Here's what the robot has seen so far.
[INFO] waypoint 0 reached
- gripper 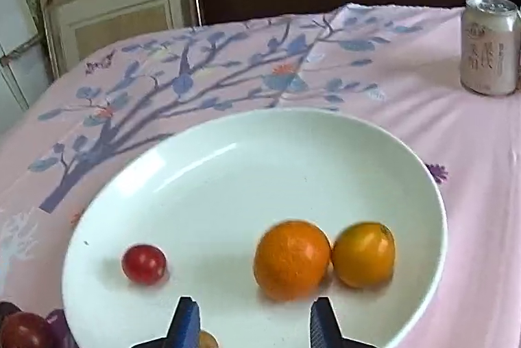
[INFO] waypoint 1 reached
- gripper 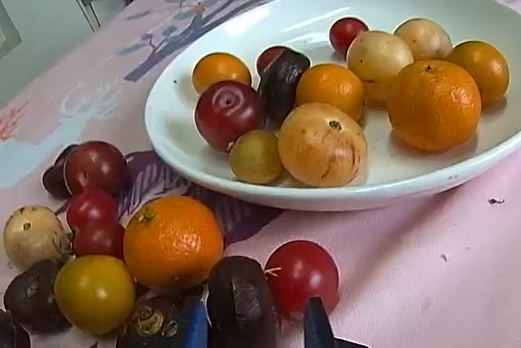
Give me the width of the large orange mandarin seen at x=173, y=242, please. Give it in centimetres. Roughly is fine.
4 centimeters
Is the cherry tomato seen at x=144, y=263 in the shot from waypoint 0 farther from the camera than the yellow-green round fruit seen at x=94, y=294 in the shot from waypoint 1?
yes
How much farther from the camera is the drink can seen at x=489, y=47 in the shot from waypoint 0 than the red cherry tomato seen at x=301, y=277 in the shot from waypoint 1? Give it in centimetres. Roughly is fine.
19 centimeters
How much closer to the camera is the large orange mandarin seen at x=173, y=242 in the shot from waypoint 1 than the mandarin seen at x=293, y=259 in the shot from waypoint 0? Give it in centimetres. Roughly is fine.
5 centimeters
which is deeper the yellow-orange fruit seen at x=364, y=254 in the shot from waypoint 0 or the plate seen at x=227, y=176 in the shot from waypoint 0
the plate
